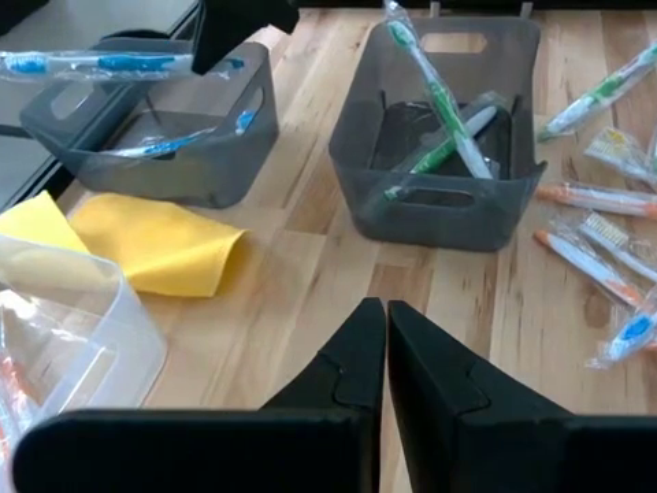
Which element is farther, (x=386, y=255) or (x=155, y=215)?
(x=155, y=215)

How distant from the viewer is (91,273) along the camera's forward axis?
302 mm

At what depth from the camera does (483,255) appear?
0.33m

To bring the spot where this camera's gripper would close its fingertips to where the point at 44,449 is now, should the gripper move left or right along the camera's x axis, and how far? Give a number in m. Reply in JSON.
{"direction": "left", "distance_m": 0.036}

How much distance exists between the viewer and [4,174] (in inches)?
77.07

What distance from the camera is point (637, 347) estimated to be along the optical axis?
10.19 inches

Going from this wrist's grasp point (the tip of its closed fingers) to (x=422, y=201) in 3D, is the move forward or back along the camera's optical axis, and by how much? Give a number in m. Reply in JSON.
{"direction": "forward", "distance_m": 0.194}

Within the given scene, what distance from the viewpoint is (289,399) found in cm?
6.1

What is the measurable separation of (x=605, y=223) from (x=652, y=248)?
1.37 inches

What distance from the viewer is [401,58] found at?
1.368ft

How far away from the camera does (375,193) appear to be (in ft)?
1.01

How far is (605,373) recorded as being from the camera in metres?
0.26

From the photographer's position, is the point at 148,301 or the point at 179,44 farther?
the point at 179,44

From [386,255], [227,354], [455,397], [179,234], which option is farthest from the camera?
[179,234]

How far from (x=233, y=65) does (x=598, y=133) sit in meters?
0.34

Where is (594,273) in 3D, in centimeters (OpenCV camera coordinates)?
(18.2, 1.8, 29.6)

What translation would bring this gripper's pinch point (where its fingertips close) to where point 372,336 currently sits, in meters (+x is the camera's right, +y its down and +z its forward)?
(-0.005, -0.003, -0.026)

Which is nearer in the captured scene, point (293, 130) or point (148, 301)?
point (148, 301)

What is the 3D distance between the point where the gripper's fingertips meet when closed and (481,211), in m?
0.21

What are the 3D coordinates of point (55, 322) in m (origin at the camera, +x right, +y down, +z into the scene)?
(-0.208, 0.058, 0.342)

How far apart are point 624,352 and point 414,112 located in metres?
0.28

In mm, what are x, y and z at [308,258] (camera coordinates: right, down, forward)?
(-15, 9, 350)

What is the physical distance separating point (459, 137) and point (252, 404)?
25.3cm

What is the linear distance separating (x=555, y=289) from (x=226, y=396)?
0.766ft

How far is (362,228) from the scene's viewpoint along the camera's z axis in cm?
34.5

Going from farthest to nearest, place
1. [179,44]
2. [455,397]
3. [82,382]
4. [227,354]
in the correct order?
[179,44]
[227,354]
[82,382]
[455,397]

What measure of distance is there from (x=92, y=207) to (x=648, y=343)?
1.489 feet
